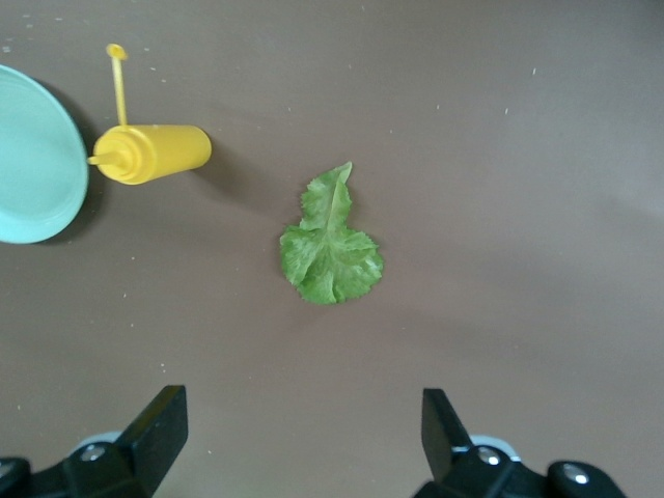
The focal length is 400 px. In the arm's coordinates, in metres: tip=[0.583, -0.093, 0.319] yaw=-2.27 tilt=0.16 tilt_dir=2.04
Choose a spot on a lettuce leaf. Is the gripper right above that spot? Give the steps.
Lettuce leaf: pixel (329, 242)
Where the gripper would land: (339, 232)
Error right in the picture ≈ -0.012 m
Error up in the picture ≈ -0.012 m
Picture right, in the arm's axes = (cos(yaw), sin(yaw)) = (cos(-2.27), sin(-2.27)) = (-0.644, -0.765)
Picture up, in the arm's axes = (-sin(yaw), cos(yaw)) = (0.765, -0.644)
Move = error right × picture right + error up × picture up = -0.012 × (-0.644, -0.765) + (-0.012) × (0.765, -0.644) = (-0.001, 0.017) m
Target = tip + move = (0.583, -0.093) + (-0.001, 0.017) = (0.582, -0.076) m
Length of the move = √((-0.001)² + 0.017²) = 0.017 m
Lined up (within 0.02 m)? 0.017 < 0.02, so yes
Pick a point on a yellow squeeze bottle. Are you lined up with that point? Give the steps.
Yellow squeeze bottle: pixel (155, 151)
Where the gripper would land: (339, 232)
Error right in the picture ≈ -0.147 m
Error up in the picture ≈ 0.094 m
Picture right, in the arm's axes = (cos(yaw), sin(yaw)) = (cos(-2.27), sin(-2.27)) = (-0.644, -0.765)
Picture up, in the arm's axes = (-sin(yaw), cos(yaw)) = (0.765, -0.644)
Move = error right × picture right + error up × picture up = -0.147 × (-0.644, -0.765) + 0.094 × (0.765, -0.644) = (0.167, 0.052) m
Target = tip + move = (0.583, -0.093) + (0.167, 0.052) = (0.750, -0.041) m
Length of the move = √(0.167² + 0.052²) = 0.175 m
Lined up (within 0.02 m)? 0.175 ≥ 0.02, so no
